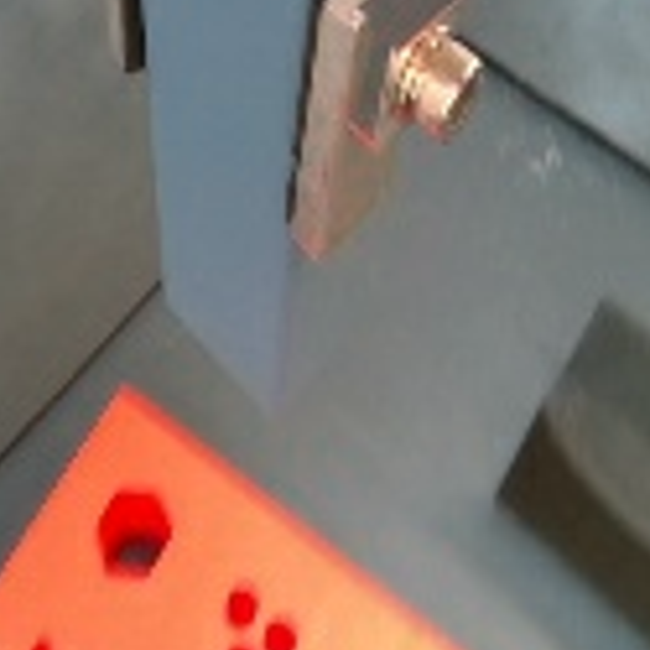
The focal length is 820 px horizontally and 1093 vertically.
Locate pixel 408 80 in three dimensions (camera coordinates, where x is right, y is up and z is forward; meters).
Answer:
(0.011, 0.026, 0.116)

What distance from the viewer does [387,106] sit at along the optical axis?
12.0 centimetres

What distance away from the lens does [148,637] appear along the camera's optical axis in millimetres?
357

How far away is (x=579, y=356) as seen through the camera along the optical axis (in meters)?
0.498

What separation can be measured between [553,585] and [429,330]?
0.128 metres

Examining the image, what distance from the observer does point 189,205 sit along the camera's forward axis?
0.174 meters

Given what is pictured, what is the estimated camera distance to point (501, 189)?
0.568 metres

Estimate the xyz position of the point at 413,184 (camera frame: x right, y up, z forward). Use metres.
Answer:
(0.057, 0.071, 0.559)

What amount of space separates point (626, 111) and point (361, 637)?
351 mm

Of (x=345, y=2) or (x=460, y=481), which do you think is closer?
(x=345, y=2)

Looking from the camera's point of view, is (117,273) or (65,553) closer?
(65,553)

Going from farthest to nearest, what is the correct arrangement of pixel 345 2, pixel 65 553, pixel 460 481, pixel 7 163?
1. pixel 460 481
2. pixel 7 163
3. pixel 65 553
4. pixel 345 2

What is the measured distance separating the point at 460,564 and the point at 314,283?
0.298 metres

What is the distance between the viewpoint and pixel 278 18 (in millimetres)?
122

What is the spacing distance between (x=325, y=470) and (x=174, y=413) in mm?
88

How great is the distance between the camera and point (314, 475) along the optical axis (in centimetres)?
45.8

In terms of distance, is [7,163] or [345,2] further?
[7,163]

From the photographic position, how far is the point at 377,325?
0.506 m

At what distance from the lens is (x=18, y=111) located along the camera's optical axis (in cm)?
42.3

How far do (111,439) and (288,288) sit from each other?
0.815 ft

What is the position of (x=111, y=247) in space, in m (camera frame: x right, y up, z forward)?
(-0.125, 0.034, 0.467)

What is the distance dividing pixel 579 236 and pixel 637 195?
53 mm

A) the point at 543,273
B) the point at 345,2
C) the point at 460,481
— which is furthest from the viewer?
the point at 543,273
